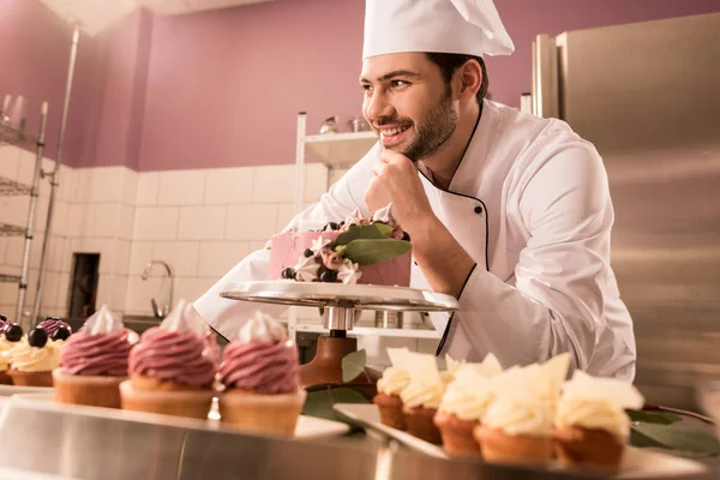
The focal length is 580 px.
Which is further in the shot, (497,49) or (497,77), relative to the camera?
(497,77)

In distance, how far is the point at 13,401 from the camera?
56cm

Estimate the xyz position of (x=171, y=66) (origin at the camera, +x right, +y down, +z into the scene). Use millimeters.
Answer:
(-1221, -1120, 3775)

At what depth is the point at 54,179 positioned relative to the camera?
3.32 meters

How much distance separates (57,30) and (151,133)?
0.82 metres

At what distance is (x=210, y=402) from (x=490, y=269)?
0.91m

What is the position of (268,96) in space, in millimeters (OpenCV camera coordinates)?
(-551, -861, 3512)

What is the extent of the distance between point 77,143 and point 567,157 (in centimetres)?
328

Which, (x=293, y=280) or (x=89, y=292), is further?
(x=89, y=292)

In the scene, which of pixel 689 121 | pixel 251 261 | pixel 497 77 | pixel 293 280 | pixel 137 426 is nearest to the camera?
pixel 137 426

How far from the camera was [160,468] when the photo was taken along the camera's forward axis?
1.58ft

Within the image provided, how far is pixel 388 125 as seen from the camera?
1.41m

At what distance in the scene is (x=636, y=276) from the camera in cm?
195

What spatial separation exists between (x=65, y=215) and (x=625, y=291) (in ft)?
10.4

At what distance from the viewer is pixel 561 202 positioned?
1194 mm

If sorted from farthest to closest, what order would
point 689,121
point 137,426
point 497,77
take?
point 497,77 → point 689,121 → point 137,426

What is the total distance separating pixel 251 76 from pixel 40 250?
1606 millimetres

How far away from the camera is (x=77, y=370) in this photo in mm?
688

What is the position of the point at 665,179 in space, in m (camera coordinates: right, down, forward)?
(1.01, -0.20, 1.93)

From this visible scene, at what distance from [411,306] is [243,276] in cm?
50

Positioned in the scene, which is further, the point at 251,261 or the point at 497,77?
the point at 497,77

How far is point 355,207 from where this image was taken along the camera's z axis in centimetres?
164

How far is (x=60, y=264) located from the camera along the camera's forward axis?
3.55 metres
